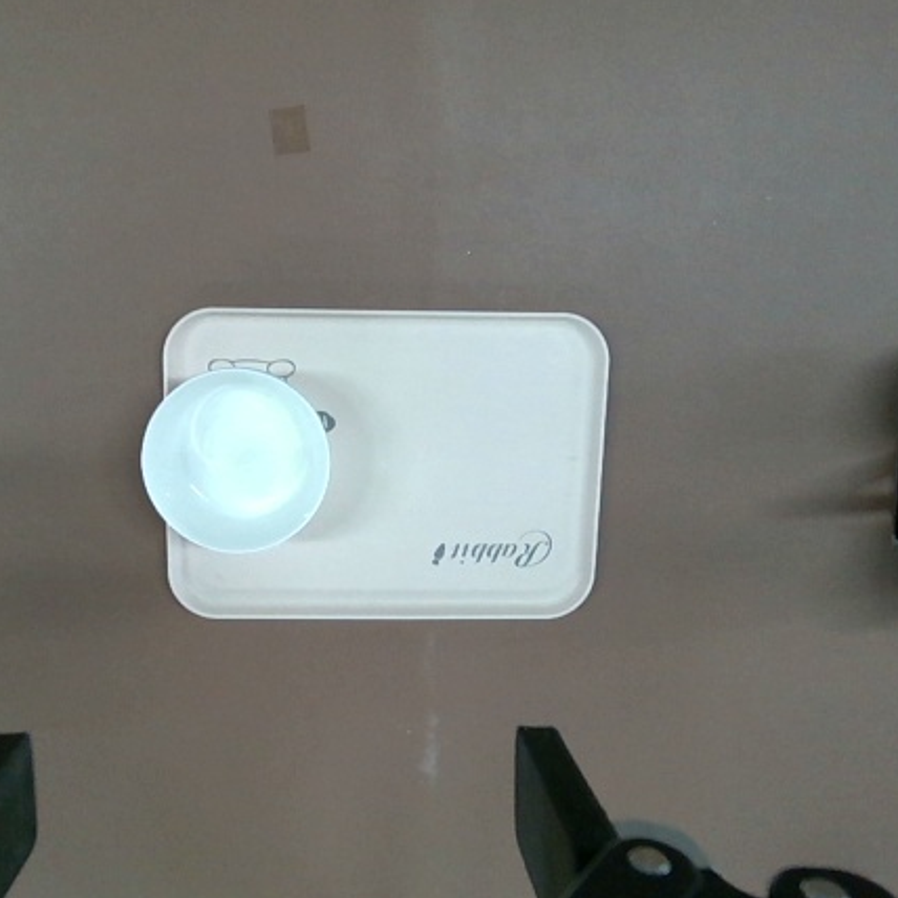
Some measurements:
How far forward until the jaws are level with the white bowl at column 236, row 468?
~390 millimeters
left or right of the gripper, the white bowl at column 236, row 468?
left
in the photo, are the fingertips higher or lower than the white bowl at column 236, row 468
lower
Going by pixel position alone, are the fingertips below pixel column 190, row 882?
no
